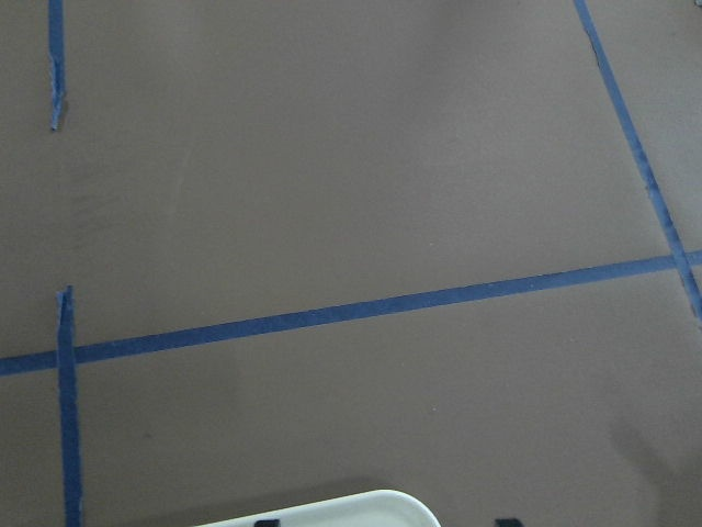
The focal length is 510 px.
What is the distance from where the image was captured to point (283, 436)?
293mm

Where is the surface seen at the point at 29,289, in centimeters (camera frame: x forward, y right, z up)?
(30.0, -19.0, -1.3)

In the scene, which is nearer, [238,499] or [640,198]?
[238,499]

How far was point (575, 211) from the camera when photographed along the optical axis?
355 millimetres

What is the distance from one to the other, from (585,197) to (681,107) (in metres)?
0.121

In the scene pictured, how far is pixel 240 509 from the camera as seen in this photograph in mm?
279

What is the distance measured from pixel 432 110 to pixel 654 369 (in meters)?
0.228

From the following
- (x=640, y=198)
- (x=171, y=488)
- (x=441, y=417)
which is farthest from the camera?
(x=640, y=198)

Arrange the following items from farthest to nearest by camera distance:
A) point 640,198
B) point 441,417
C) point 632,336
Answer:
point 640,198
point 632,336
point 441,417

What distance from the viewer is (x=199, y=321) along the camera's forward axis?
0.306 meters

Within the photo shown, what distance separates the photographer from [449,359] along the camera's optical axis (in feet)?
1.037

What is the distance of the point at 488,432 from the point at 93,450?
0.739ft

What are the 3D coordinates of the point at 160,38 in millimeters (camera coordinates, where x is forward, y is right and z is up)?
(358, -134, 160)

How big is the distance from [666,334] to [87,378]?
0.362m

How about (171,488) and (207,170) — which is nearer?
(171,488)

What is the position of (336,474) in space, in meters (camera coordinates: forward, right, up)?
(0.289, -0.009, -0.118)

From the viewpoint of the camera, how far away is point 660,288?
34.5 cm

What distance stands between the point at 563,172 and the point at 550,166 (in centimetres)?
1.0

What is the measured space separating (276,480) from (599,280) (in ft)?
0.794

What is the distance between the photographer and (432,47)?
0.382 meters

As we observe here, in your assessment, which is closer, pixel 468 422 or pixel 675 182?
pixel 468 422

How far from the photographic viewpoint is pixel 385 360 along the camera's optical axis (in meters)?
0.311

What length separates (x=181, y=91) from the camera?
34.8 centimetres
